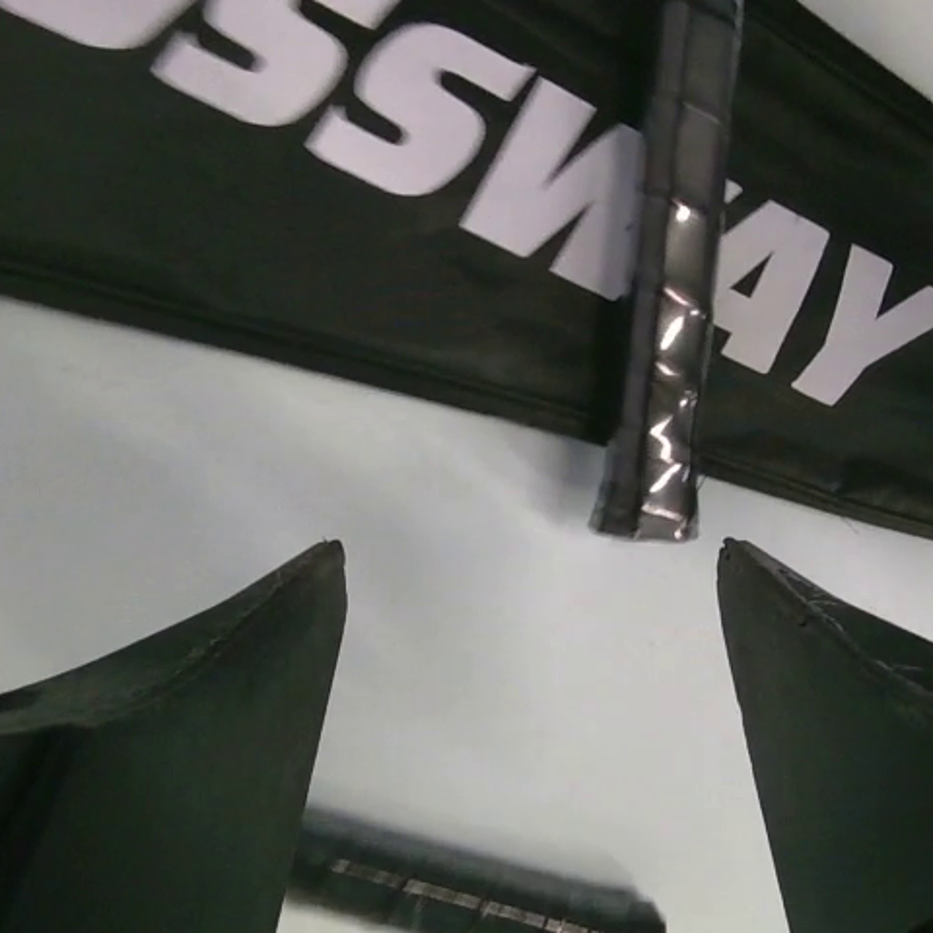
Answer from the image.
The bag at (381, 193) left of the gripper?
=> yes
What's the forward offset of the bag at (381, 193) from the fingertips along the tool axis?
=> 4.5 inches along the approach axis.
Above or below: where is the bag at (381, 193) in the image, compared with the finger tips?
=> In the image, the bag at (381, 193) is above the finger tips.
